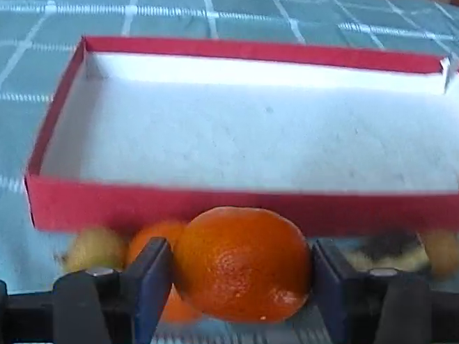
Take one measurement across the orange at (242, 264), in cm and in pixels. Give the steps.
Physical size ≈ 3.2 cm
Edges: (242, 208), (242, 322)
Apparent size = 322 - 208 = 114 px
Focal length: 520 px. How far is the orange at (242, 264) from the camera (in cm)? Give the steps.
Distance = focal length × physical size / apparent size = 520 × 3.2 / 114 = 14.6 cm
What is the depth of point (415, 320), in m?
0.081
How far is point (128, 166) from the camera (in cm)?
29.9
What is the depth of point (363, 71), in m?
0.425
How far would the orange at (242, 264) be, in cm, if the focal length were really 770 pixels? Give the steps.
Distance = focal length × physical size / apparent size = 770 × 3.2 / 114 = 21.6 cm
